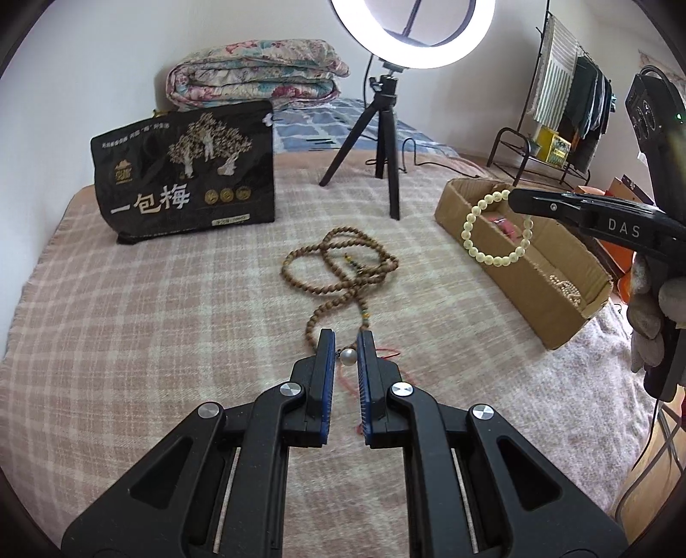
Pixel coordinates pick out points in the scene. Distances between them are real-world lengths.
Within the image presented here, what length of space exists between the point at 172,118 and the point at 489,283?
1.331ft

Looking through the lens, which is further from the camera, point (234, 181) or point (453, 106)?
point (453, 106)

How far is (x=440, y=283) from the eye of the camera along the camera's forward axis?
27.4cm

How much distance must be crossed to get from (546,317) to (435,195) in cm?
28.5

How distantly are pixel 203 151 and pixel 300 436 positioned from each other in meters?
0.286

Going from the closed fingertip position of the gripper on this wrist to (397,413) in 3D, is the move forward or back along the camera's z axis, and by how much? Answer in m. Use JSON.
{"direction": "back", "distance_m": 0.059}

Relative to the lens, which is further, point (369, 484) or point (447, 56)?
point (447, 56)

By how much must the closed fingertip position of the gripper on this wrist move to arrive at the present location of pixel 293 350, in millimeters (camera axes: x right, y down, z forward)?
(-39, 29, 71)

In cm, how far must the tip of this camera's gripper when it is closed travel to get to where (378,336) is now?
9.5

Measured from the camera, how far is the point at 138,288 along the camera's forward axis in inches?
8.43

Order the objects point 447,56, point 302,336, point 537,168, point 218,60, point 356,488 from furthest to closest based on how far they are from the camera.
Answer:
point 537,168 > point 218,60 > point 447,56 > point 302,336 > point 356,488

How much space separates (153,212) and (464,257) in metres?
0.392

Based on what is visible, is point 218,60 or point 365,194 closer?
point 365,194

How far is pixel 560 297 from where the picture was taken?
0.195 metres

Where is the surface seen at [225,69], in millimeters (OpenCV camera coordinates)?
(-449, -762, 712)

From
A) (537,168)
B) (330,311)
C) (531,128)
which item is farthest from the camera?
(537,168)

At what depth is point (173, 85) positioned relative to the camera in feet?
2.124

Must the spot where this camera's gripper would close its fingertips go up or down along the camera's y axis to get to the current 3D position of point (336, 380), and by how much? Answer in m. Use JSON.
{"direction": "down", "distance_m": 0.048}

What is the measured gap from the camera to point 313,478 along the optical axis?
0.132 meters

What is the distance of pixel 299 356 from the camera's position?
0.198 metres

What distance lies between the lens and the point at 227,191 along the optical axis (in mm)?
271

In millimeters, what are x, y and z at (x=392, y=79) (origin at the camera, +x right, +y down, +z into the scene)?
(65, -252, 277)

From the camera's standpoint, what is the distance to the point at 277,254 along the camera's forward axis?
278mm

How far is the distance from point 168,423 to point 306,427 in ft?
0.500

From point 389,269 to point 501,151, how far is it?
233.4 centimetres

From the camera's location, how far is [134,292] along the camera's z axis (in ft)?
0.686

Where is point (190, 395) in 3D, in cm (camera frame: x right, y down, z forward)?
(-11.5, 9.4, 15.7)
